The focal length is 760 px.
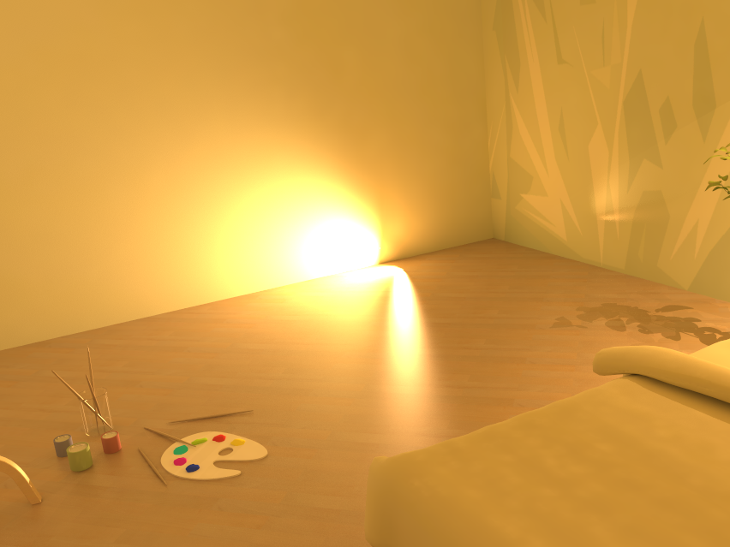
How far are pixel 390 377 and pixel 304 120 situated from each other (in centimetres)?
188

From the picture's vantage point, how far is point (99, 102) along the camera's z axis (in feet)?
12.6

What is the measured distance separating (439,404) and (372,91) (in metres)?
2.33

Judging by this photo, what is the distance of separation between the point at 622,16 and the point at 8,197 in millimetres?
3157

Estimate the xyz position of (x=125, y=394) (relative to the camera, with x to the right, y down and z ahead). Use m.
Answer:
(-1.00, 0.50, 3.19)

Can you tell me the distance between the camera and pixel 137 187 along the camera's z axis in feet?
13.2

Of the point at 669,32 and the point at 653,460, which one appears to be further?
the point at 669,32

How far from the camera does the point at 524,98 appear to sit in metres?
4.54

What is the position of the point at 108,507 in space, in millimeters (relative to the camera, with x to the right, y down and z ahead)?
(-790, 720, 2357)

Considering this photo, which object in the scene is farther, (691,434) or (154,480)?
(154,480)

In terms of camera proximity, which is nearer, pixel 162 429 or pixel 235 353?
pixel 162 429

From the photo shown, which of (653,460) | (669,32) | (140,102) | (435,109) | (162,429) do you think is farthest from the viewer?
(435,109)

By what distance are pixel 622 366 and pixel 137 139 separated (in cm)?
290

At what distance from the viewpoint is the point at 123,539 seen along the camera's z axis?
2182mm

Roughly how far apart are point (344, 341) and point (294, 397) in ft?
1.96

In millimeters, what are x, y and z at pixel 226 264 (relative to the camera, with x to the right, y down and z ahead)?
(-784, -49, 4324)

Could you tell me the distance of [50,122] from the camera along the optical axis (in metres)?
3.76

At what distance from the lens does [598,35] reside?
12.8 ft

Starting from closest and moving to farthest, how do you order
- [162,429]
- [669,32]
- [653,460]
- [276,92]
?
1. [653,460]
2. [162,429]
3. [669,32]
4. [276,92]

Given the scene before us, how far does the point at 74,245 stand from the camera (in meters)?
3.93

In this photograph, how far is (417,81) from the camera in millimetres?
4640

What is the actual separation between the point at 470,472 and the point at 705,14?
2689 mm

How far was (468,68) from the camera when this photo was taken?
478cm
